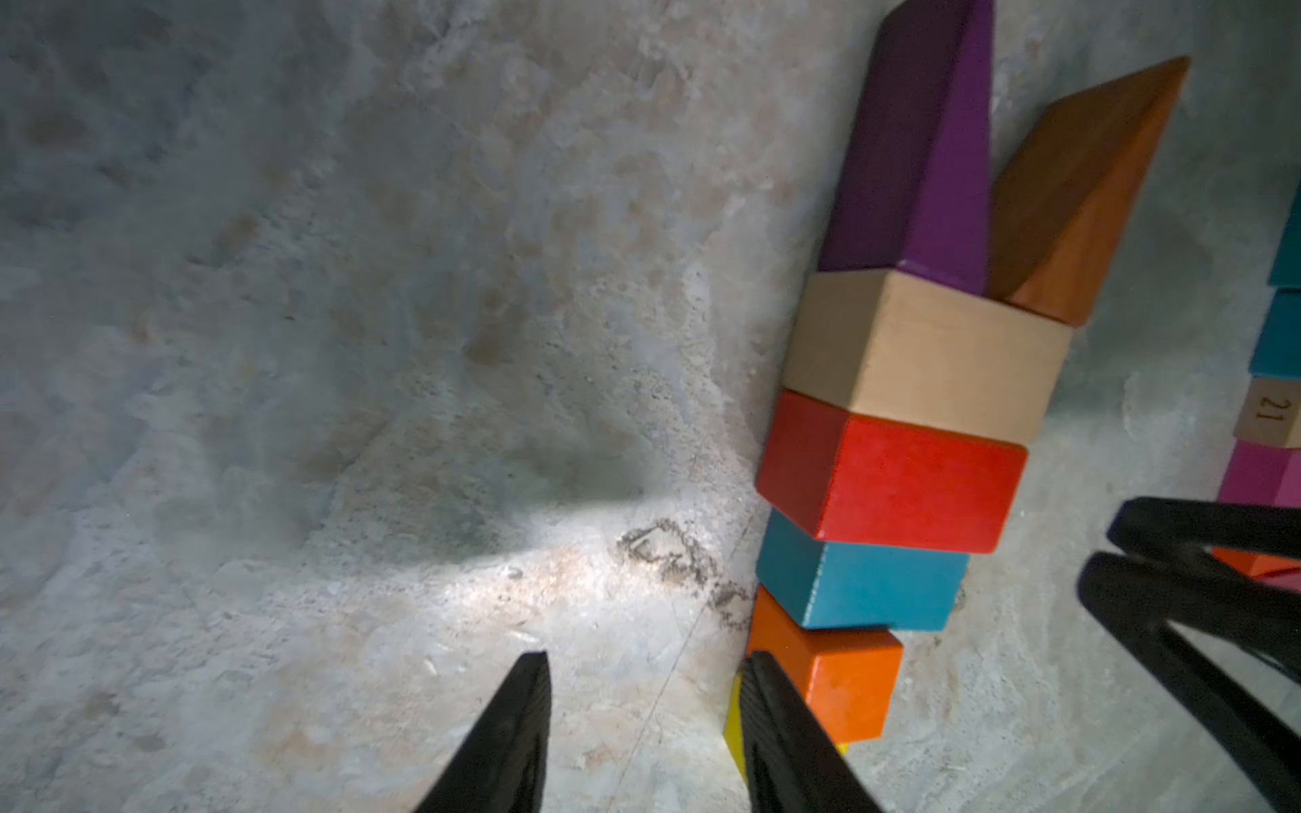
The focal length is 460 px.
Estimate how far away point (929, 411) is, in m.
0.107
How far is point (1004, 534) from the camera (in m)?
0.165
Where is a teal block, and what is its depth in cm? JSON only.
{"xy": [837, 585], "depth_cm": 11.8}
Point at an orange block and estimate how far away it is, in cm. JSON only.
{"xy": [842, 664], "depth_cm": 11.9}
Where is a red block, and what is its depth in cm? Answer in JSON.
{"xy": [869, 481], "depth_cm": 10.7}
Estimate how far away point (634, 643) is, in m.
0.135
